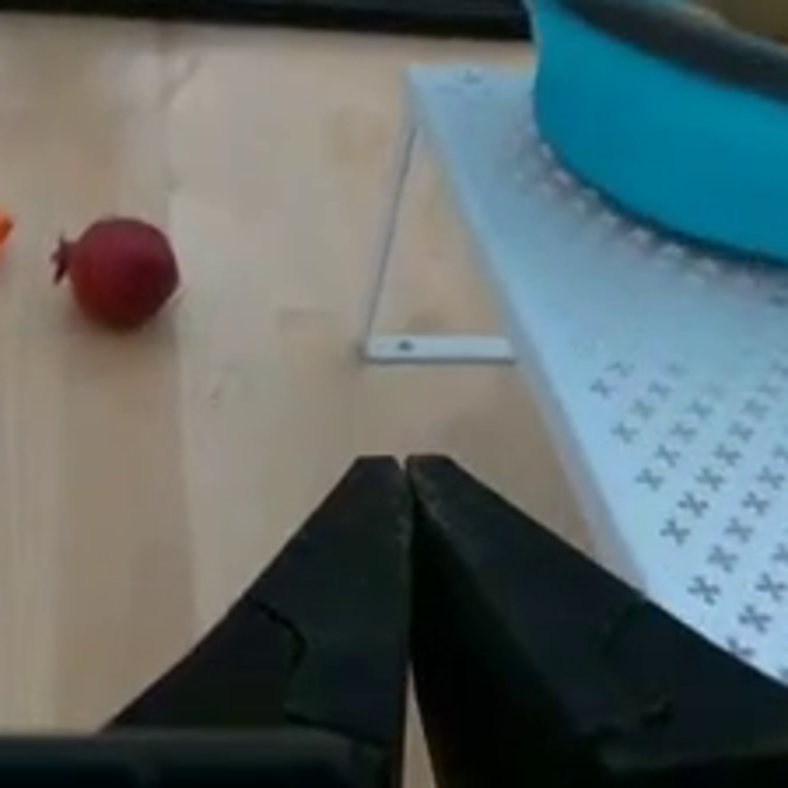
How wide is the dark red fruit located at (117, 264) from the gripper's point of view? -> 1.8 in
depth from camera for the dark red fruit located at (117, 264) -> 19.1 in
